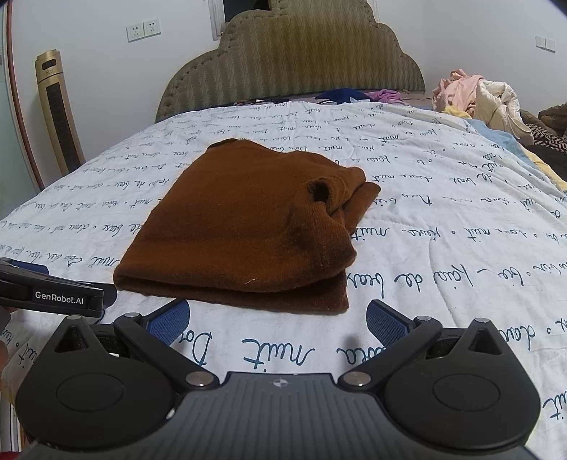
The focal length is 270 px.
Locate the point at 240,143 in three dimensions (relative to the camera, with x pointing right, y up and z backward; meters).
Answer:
(-0.066, 0.134, -0.396)

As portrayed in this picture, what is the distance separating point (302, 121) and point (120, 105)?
1018mm

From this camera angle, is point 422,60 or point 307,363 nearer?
point 307,363

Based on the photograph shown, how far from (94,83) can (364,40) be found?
1.656m

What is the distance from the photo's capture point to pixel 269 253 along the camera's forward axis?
20.0 cm

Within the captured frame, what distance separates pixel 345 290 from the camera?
0.177 meters

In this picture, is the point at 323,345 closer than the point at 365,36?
Yes

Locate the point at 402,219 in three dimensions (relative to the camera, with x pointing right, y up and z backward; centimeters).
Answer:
(12.6, 1.2, -26.3)

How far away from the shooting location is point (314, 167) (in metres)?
0.287

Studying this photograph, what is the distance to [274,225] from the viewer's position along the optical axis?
22.5cm

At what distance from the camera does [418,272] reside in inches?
7.89

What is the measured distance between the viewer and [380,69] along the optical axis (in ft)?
5.236

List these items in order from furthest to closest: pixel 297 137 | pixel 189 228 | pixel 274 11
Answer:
1. pixel 274 11
2. pixel 297 137
3. pixel 189 228

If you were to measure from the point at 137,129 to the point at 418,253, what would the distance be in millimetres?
1377

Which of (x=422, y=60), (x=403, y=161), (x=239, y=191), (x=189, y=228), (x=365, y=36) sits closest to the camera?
(x=189, y=228)

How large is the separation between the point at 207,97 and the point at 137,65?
42.1cm

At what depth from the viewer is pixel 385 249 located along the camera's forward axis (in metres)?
0.227

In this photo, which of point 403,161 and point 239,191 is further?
point 403,161

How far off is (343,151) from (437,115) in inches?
15.52

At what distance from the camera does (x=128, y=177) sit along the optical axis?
0.429 meters

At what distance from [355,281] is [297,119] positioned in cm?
53.7

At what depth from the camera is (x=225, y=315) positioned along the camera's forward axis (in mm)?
177

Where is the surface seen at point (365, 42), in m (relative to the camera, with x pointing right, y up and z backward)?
(0.560, 1.289, -1.438)
